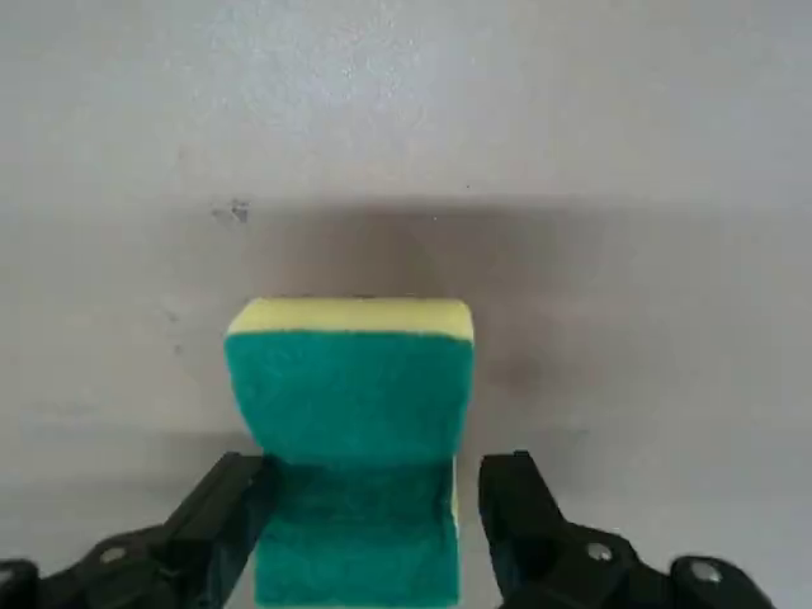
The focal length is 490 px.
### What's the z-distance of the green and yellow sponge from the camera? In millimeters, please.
137 millimeters.

